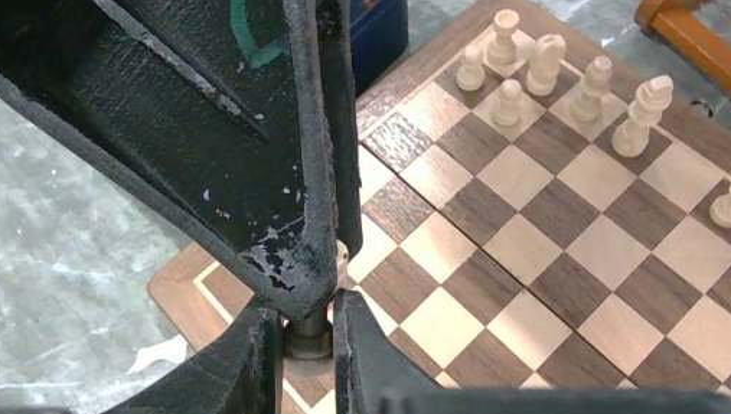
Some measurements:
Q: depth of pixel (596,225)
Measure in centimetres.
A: Around 32.8 centimetres.
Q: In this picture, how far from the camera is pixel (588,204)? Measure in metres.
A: Around 0.334 metres.
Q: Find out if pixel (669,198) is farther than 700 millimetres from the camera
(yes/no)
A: No.
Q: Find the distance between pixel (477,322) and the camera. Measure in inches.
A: Around 12.3 inches.
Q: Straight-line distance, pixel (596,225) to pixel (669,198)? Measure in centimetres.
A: Around 4.1 centimetres.
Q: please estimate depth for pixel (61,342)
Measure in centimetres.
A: Around 35.4 centimetres.
